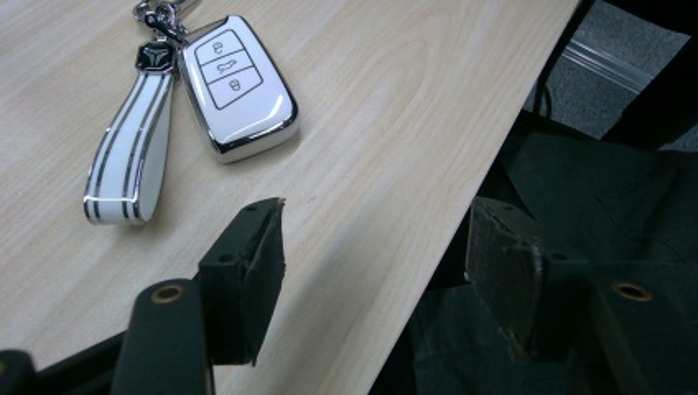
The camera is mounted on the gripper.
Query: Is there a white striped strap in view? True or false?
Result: True
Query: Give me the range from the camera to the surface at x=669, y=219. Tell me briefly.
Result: 25 centimetres or so.
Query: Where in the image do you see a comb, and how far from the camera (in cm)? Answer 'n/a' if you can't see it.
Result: n/a
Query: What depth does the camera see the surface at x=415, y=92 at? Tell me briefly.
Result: Around 18 centimetres.
